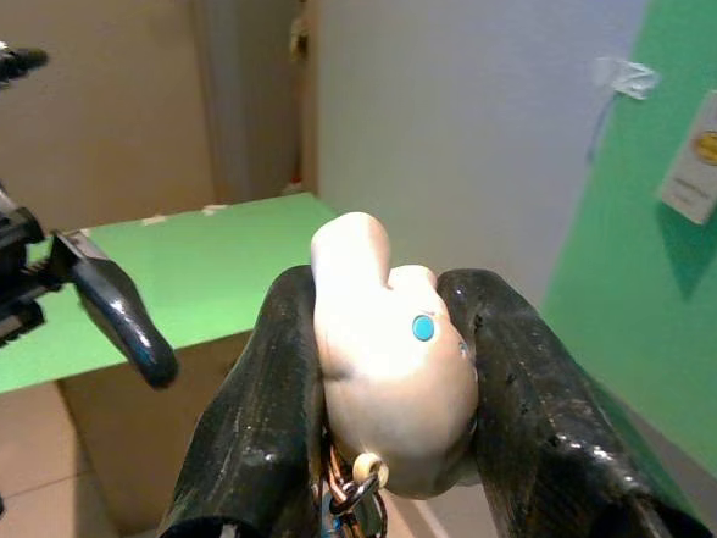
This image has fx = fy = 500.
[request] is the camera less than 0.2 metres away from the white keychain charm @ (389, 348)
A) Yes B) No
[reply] A) Yes
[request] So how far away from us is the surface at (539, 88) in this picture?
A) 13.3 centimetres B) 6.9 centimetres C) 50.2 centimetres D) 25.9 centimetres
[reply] C) 50.2 centimetres
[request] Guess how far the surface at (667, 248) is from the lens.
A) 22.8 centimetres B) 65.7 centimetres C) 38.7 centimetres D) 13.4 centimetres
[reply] C) 38.7 centimetres
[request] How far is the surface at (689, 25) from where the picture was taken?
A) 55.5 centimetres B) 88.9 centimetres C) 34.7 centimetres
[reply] C) 34.7 centimetres
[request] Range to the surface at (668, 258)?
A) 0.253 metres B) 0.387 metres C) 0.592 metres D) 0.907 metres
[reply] B) 0.387 metres
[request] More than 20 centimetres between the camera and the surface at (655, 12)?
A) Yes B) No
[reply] A) Yes
